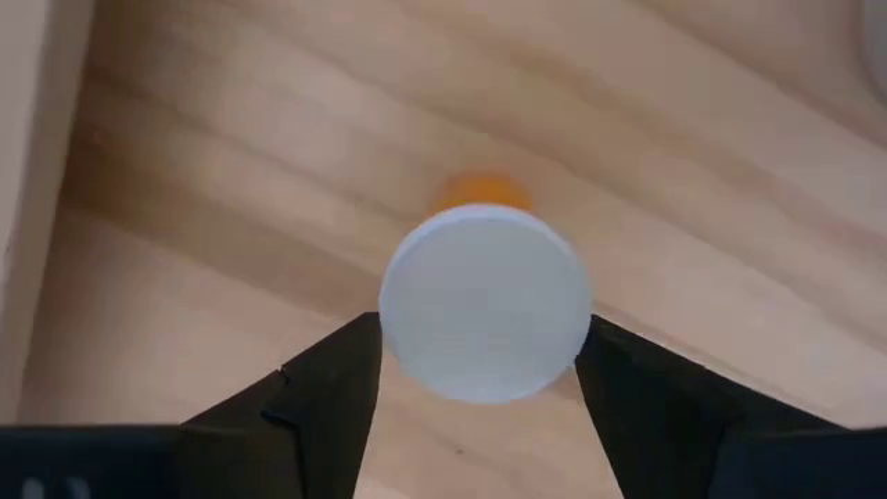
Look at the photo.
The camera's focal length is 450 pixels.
| pixel of the white cap | <482, 300> |
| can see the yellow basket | False |
| pixel of the orange medicine bottle | <480, 187> |
